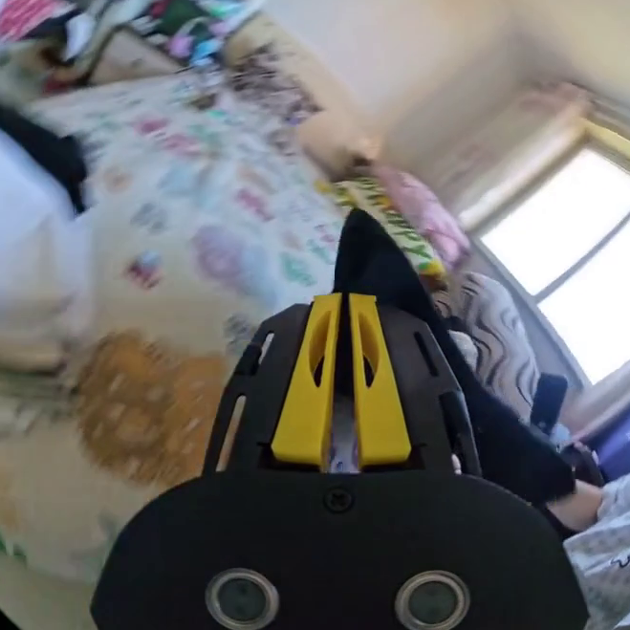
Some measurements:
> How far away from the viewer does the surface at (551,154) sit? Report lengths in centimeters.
about 141.3 centimeters
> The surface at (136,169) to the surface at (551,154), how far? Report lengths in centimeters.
about 272.1 centimeters
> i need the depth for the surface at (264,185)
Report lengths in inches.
about 34.1 inches
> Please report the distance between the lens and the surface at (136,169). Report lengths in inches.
about 15.9 inches
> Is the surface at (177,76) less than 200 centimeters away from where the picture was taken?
yes
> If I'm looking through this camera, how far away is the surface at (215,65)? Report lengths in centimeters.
about 119.1 centimeters
